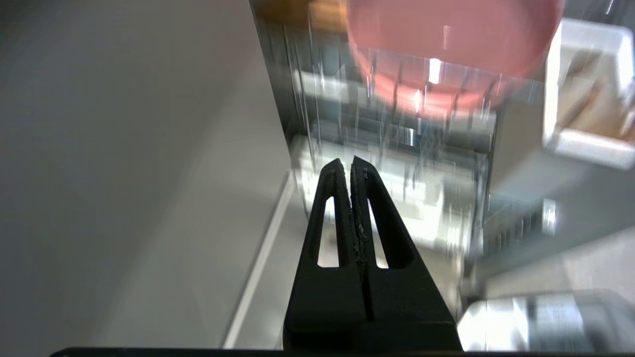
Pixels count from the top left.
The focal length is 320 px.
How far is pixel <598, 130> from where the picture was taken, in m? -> Roughly 0.295m.
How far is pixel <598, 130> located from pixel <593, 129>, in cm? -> Around 0.4cm, point to point.
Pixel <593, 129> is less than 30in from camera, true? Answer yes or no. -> yes
